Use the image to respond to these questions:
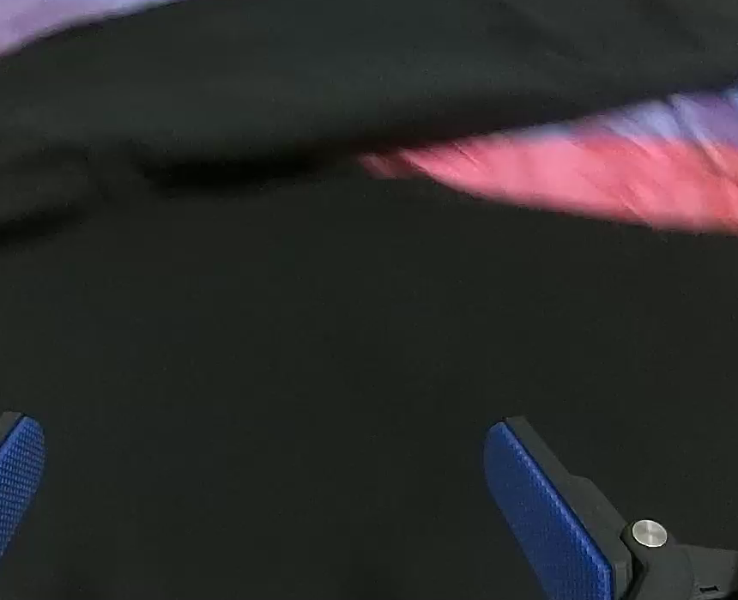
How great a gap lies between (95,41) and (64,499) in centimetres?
31.5

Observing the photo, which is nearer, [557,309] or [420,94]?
[557,309]

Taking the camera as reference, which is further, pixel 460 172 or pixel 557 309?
pixel 460 172

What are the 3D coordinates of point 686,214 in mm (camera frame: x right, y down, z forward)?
(190, -45, 270)

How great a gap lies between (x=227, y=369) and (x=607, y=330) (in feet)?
0.54

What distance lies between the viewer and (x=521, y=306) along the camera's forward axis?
0.22 m

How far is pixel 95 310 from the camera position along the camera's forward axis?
0.22 m

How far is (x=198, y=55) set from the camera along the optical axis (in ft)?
1.01

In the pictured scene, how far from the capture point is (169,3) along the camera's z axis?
33.4cm

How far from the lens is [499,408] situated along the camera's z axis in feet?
0.67

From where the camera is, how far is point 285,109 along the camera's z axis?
263 millimetres

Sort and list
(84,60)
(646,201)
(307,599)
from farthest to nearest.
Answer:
1. (84,60)
2. (646,201)
3. (307,599)

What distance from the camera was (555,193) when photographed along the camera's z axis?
0.27 meters

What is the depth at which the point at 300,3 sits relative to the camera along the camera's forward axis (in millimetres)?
330

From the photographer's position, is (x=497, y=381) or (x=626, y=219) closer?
(x=497, y=381)

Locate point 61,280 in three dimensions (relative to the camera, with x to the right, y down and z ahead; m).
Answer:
(-0.147, -0.008, 0.224)

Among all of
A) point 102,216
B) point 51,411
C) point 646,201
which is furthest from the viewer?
point 646,201

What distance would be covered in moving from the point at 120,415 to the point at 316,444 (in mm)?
82

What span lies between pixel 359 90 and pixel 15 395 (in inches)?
9.19

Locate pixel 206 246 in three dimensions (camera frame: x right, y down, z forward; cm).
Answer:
(-7.4, -2.4, 23.4)

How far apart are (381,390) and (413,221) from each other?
3.11 inches

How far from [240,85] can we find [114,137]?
79 millimetres

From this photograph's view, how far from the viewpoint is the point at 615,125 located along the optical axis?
0.29m
